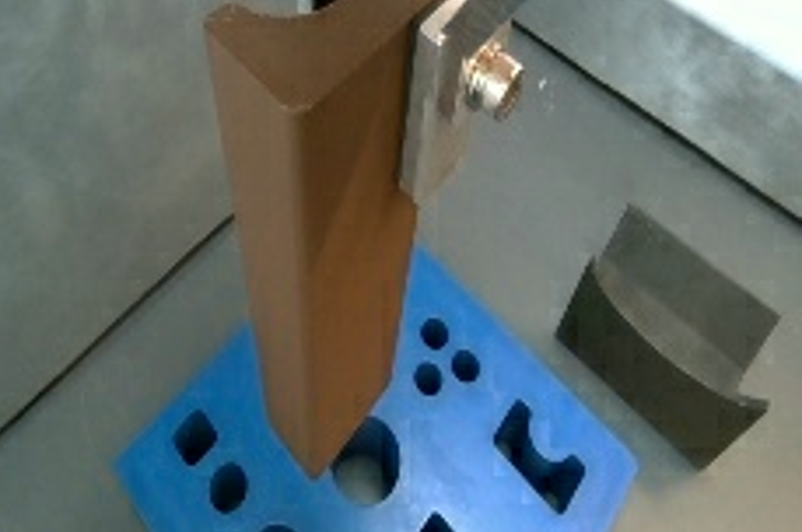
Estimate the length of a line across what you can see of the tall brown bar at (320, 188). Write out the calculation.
Actual size ≈ 5.5 cm
Edge pixels: (228, 175), (415, 203)
Size in pixels = sqrt((415 - 228)^2 + (203 - 175)^2) = 189 px
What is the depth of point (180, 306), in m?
0.439
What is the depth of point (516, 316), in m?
0.440
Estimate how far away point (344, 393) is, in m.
0.197
